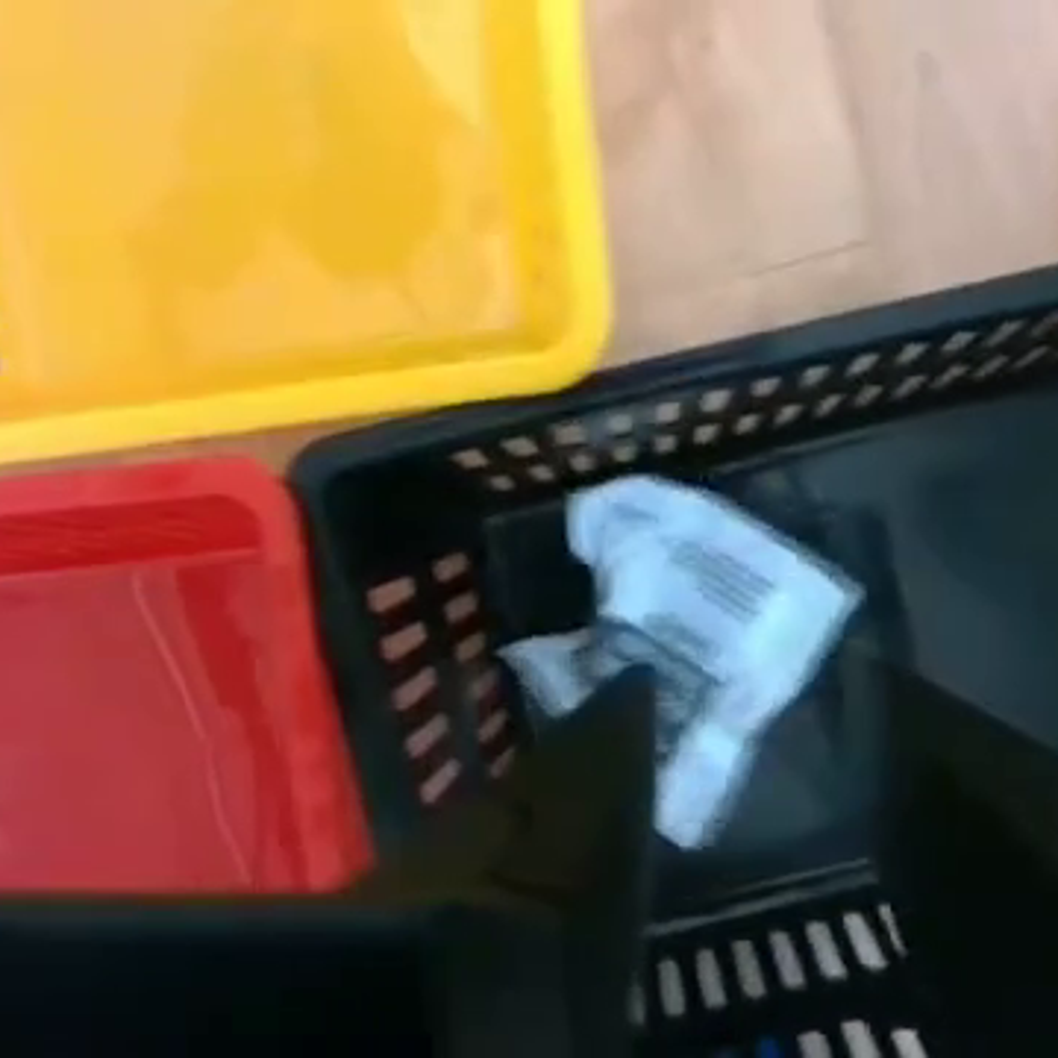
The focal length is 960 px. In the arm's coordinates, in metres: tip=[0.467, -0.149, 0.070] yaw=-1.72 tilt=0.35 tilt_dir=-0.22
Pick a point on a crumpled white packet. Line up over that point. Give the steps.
Crumpled white packet: pixel (686, 621)
Where the gripper would land: (714, 644)
Offset right in the picture ≈ -0.005 m
Offset up in the picture ≈ 0.003 m
Picture right, in the arm's axes = (cos(yaw), sin(yaw)) = (cos(-1.72), sin(-1.72)) = (-0.149, -0.989)
Picture up, in the arm's axes = (-sin(yaw), cos(yaw)) = (0.989, -0.149)
Move = offset right × picture right + offset up × picture up = -0.005 × (-0.149, -0.989) + 0.003 × (0.989, -0.149) = (0.004, 0.004) m
New position = tip + move = (0.467, -0.149) + (0.004, 0.004) = (0.471, -0.145) m
Distance to move = √(0.004² + 0.004²) = 0.006 m
Lined up before moving (within 0.02 m)? 0.006 < 0.02, so yes
